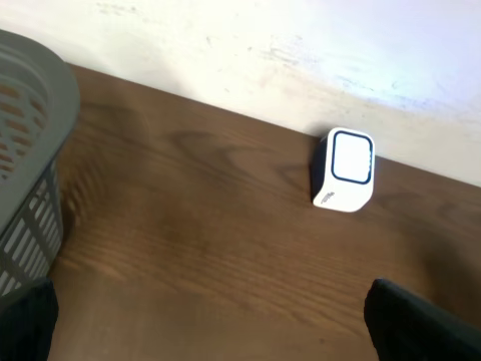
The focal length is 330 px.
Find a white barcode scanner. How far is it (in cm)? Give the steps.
Position in the image: (345, 150)
Opposite edges: (340, 209), (344, 128)
Size in pixels = sqrt((344 - 340)**2 + (209 - 128)**2) = 81 px
True size ~ 13.8 cm
Distance = focal length * true size / size in pixels = 330 * 13.8 / 81 = 56.2 cm
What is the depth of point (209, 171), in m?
0.56
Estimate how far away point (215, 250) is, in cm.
49.4
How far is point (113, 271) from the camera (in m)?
0.45
